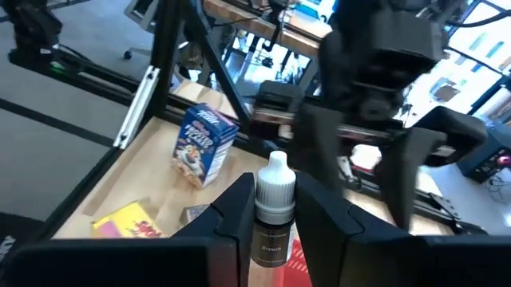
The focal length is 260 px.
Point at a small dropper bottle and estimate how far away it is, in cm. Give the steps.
Pixel: (274, 230)
Endpoints: (271, 267), (279, 150)
Size in the image = √((279 - 271)² + (267 - 150)²) = 117 px
True size ≈ 4.7 cm
Distance from the camera = focal length × true size / size in the image = 260 × 4.7 / 117 = 10.4 cm
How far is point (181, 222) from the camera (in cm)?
35.9
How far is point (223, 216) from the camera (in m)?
0.069
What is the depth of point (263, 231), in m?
0.098
